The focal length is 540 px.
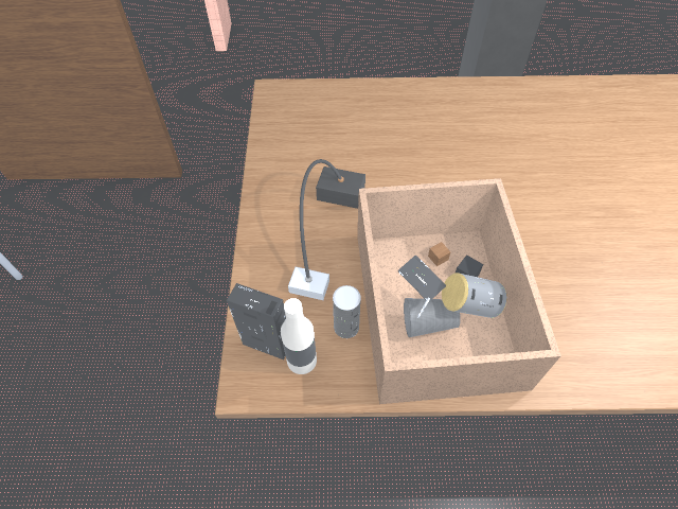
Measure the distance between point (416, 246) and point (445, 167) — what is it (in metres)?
0.27

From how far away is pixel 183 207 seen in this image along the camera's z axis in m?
2.41

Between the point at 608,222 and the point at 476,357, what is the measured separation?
60.4cm

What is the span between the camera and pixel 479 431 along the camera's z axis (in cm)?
185.4

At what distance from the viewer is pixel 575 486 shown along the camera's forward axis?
5.752ft

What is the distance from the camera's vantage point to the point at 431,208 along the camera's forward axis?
1172 millimetres

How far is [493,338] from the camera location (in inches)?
43.60

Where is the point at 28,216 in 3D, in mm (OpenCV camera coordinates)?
(-1383, -167, 2387)

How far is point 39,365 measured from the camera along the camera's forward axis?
199.9 cm

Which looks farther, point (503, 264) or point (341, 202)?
point (341, 202)

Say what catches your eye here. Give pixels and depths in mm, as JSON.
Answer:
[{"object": "can", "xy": [474, 296], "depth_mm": 1007}, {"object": "box", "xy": [257, 319], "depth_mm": 966}, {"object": "block", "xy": [439, 253], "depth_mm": 1185}, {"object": "cup", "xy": [430, 317], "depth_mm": 1057}]

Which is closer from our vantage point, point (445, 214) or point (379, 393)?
point (379, 393)

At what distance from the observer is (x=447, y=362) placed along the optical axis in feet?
2.96

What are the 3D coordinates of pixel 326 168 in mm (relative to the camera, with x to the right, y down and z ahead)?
(-30, -210, 1307)

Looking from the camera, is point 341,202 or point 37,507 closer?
point 341,202

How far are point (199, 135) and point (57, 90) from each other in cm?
70.6

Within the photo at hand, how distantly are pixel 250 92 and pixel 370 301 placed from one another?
2081 millimetres

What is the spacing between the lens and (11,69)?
200.0 cm
